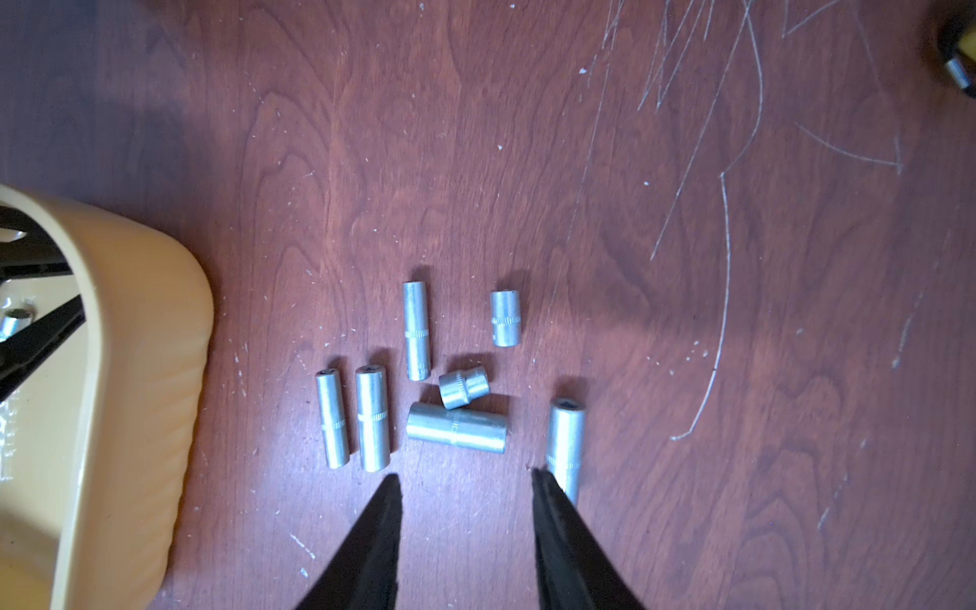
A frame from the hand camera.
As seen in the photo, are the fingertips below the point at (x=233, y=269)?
Yep

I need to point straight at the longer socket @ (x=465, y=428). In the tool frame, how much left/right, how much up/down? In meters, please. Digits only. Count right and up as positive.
-0.005, -0.032

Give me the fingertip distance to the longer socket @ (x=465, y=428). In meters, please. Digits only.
0.064

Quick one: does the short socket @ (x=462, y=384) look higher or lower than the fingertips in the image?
Higher

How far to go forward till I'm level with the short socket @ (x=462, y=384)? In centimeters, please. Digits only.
6.3

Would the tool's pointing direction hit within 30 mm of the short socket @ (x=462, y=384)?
Yep

